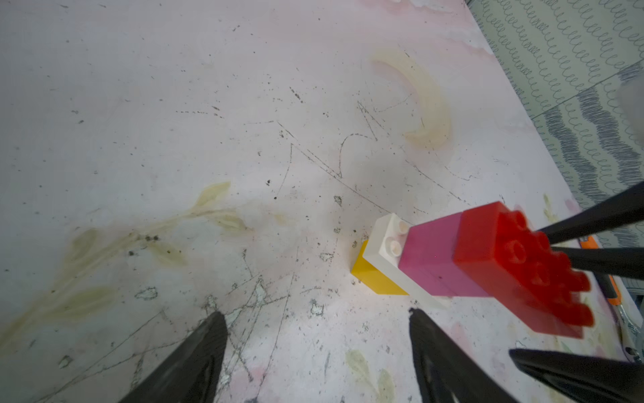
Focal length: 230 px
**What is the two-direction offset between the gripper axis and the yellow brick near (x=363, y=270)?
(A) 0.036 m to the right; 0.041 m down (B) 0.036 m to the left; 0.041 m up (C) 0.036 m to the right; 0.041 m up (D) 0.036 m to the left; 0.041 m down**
(A)

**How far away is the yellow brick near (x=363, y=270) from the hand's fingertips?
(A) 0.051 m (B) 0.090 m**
(B)

